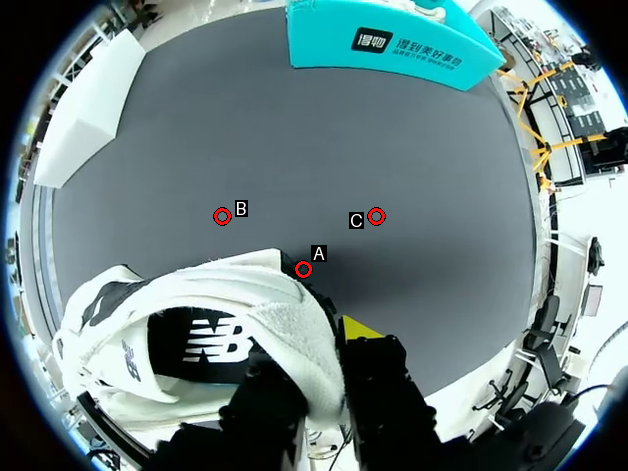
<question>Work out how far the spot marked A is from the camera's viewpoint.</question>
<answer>281 millimeters</answer>
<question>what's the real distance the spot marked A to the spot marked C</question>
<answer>128 millimeters</answer>
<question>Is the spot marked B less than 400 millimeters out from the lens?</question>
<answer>yep</answer>
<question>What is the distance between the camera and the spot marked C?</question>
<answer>292 millimeters</answer>
